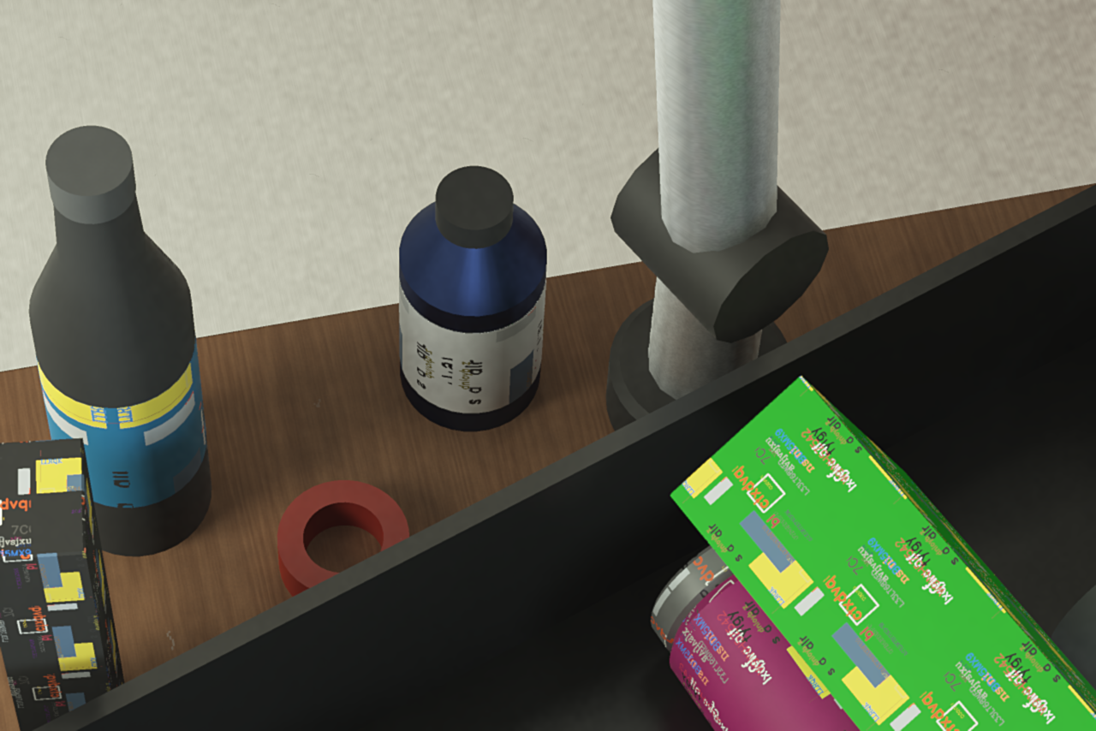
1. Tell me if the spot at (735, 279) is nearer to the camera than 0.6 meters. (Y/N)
N
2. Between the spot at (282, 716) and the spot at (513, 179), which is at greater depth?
The spot at (513, 179) is the farther one.
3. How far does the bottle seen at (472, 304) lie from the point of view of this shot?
Its depth is about 1.27 meters.
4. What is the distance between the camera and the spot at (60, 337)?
Somewhere near 1.19 meters.
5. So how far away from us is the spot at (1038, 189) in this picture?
I'd say 2.35 meters.
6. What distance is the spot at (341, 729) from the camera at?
Maybe 1.27 meters.
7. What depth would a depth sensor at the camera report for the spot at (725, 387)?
1.23 meters or so.
